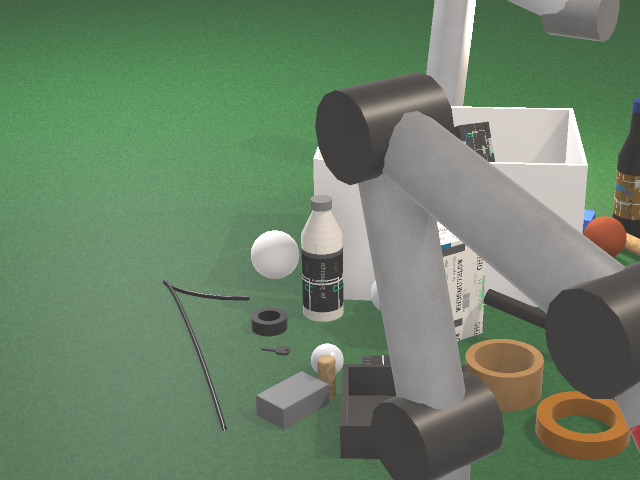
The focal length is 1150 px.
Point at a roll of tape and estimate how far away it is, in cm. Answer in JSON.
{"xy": [269, 321], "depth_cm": 160.1}
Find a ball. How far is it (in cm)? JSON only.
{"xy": [275, 254], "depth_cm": 172.3}
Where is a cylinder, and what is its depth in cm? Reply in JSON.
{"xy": [327, 373], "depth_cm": 142.7}
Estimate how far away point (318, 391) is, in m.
1.41
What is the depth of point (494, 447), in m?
1.09
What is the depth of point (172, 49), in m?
3.06
